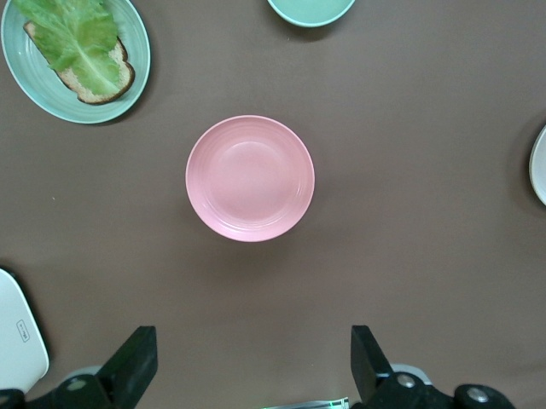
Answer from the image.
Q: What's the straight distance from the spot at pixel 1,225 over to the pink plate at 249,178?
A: 16.4 inches
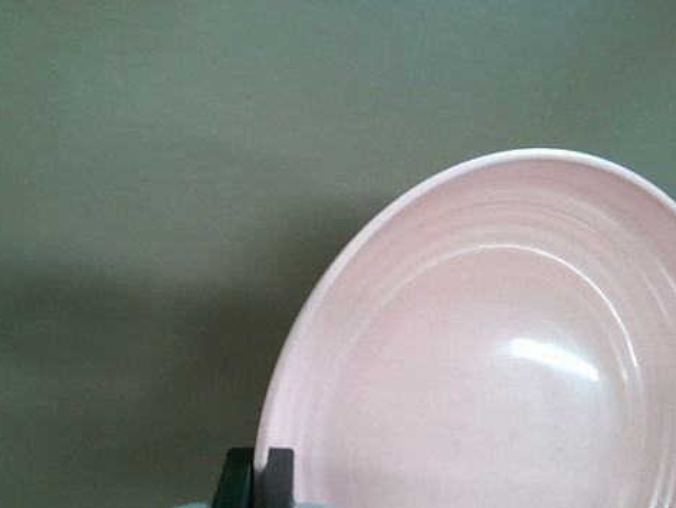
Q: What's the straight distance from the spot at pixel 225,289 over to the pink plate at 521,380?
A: 4.9 inches
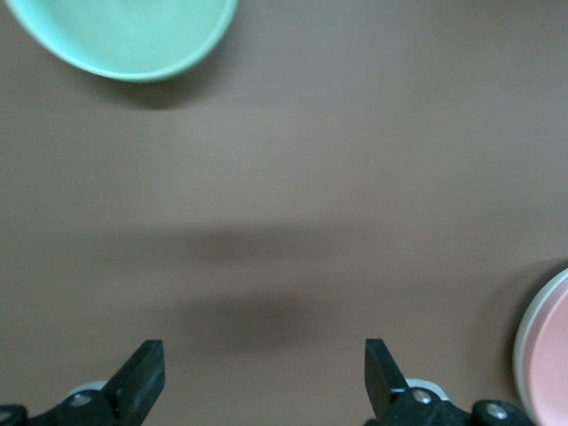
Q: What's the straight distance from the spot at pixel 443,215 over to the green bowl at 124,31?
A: 11.9 inches
